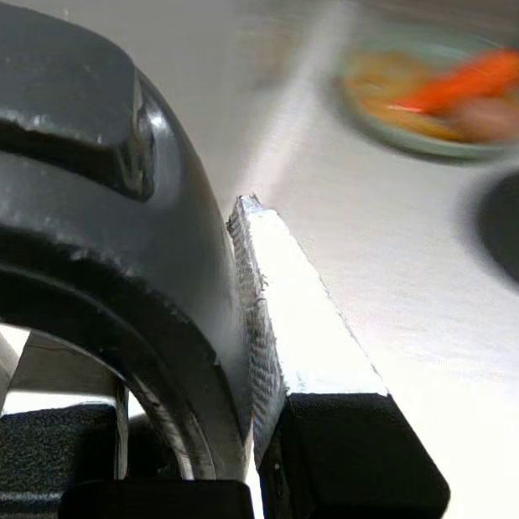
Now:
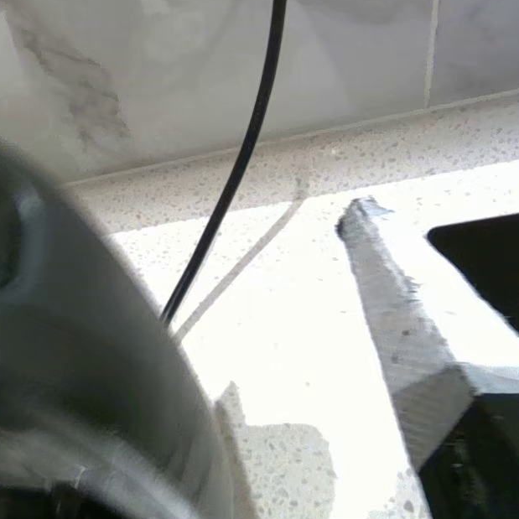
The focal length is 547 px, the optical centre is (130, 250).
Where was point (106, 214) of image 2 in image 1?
[240, 84]
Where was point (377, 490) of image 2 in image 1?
[436, 270]
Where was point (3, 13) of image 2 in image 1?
out of view
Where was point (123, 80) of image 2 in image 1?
out of view
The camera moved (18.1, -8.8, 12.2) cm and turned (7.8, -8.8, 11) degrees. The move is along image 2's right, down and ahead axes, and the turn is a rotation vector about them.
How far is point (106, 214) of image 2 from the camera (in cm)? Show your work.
In image 1: (240, 84)
Lens distortion: small
Without the rotation = (240, 84) rotated by (-7.8, 8.8, -11) degrees = (298, 132)
Disparity in x = 298 − 106 = 192 px
Pixels from centre = 298 − 130 = 168 px
Depth = (focal length × move right − pixels from centre × move ahead) / disparity = (547 × 18.1 − 168 × 12.2) / 192 = (9900.7 − 2049.6) / 192 = 7851.1 / 192 = 40.9 cm
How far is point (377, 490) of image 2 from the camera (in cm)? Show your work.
In image 1: (436, 270)
Lens distortion: small
Without the rotation = (436, 270) rotated by (-7.8, 8.8, -11) degrees = (566, 277)
Disparity in y = 277 − 490 = -213 px
Pixels from centre = 277 − 250 = 27 px
Depth = (focal length × move down − pixels from centre × move ahead) / disparity = (547 × (-8.8) − 27 × 12.2) / (-213) = (-4813.6 − 329.4) / (-213) = -5143 / (-213) = 24.1 cm
